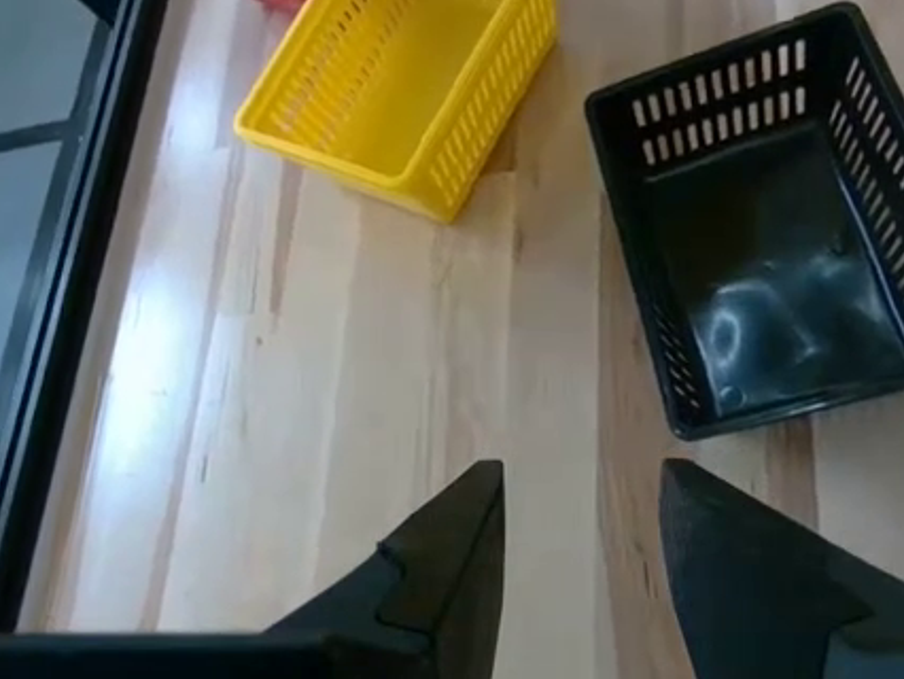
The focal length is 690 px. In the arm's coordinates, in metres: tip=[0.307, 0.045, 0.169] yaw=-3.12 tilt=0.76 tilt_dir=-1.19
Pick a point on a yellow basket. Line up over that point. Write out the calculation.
Yellow basket: pixel (397, 75)
Going straight down, the gripper lands at: (701, 574)
Error right in the picture ≈ -0.149 m
Error up in the picture ≈ 0.287 m
Picture right, in the arm's axes = (cos(yaw), sin(yaw)) = (cos(-3.12), sin(-3.12)) = (-1.000, -0.022)
Picture up, in the arm's axes = (-sin(yaw), cos(yaw)) = (0.022, -1.000)
Move = error right · picture right + error up · picture up = -0.149 · (-1.000, -0.022) + 0.287 · (0.022, -1.000) = (0.155, -0.284) m
New position = tip + move = (0.307, 0.045) + (0.155, -0.284) = (0.462, -0.239) m
Length of the move = √(0.155² + (-0.284)²) = 0.324 m
Lined up before moving (within 0.02 m)? 0.324 ≥ 0.02, so no
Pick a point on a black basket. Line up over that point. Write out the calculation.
Black basket: pixel (822, 304)
Going straight down, the gripper lands at: (701, 574)
Error right in the picture ≈ 0.060 m
Error up in the picture ≈ 0.110 m
Picture right, in the arm's axes = (cos(yaw), sin(yaw)) = (cos(-3.12), sin(-3.12)) = (-1.000, -0.022)
Picture up, in the arm's axes = (-sin(yaw), cos(yaw)) = (0.022, -1.000)
Move = error right · picture right + error up · picture up = 0.060 · (-1.000, -0.022) + 0.110 · (0.022, -1.000) = (-0.058, -0.111) m
New position = tip + move = (0.307, 0.045) + (-0.058, -0.111) = (0.249, -0.066) m
Length of the move = √((-0.058)² + (-0.111)²) = 0.125 m
Lined up before moving (within 0.02 m)? 0.125 ≥ 0.02, so no
